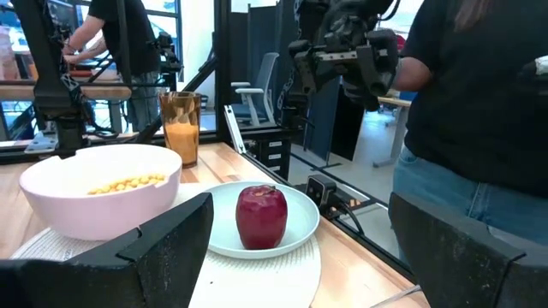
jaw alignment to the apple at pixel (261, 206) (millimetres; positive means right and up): (-28, -110)
